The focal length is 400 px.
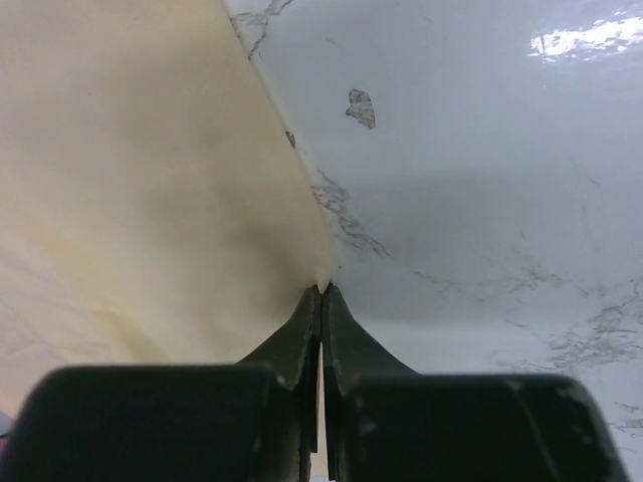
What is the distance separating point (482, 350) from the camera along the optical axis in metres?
0.147

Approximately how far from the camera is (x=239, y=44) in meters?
0.103

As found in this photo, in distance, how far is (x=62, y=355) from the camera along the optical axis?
0.260m

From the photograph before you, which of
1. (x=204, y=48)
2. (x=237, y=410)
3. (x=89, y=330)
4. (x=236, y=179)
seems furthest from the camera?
(x=89, y=330)

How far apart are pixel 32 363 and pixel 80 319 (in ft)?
0.345

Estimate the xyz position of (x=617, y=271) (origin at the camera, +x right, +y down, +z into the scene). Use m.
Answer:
(0.084, 0.008, 0.112)

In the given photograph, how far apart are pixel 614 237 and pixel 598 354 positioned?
50 millimetres

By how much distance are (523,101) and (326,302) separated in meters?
0.077

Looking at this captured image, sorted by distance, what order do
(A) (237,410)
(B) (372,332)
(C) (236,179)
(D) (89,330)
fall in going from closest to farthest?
(A) (237,410) < (C) (236,179) < (B) (372,332) < (D) (89,330)

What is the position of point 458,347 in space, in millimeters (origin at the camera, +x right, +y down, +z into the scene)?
(50, 40, 150)

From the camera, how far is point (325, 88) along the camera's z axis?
10.5 centimetres

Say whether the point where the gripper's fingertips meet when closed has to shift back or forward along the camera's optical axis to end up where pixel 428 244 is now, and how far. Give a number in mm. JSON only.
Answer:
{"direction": "back", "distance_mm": 24}

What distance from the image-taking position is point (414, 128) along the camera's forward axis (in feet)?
0.342

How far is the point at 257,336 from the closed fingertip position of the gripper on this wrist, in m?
0.045

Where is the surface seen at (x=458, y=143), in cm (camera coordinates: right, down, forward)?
(3.5, -2.6, 10.3)

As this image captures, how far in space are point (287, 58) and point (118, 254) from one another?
11.8 cm

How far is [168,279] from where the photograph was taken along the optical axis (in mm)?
170

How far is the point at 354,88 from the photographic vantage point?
0.102 m

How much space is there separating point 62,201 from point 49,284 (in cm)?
7.3

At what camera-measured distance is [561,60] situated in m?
0.086

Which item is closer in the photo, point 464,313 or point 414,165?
point 414,165

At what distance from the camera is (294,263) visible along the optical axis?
14.3 cm

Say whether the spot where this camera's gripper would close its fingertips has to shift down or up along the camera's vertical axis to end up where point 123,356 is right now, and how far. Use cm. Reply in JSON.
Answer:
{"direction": "down", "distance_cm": 4.6}

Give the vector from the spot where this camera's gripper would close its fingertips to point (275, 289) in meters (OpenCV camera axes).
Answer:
(-0.018, 0.000, 0.004)

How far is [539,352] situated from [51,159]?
193 millimetres

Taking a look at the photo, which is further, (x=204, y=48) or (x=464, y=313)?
(x=464, y=313)

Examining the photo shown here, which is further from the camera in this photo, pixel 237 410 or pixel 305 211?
pixel 305 211
